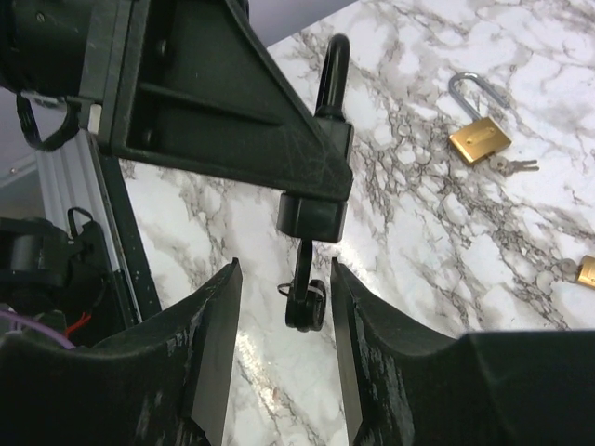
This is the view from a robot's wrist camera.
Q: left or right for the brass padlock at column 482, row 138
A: right
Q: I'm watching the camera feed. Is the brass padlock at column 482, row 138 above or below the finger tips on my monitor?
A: above
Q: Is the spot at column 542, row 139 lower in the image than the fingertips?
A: no
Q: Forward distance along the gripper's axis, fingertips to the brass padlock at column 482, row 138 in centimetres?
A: 27.6 cm
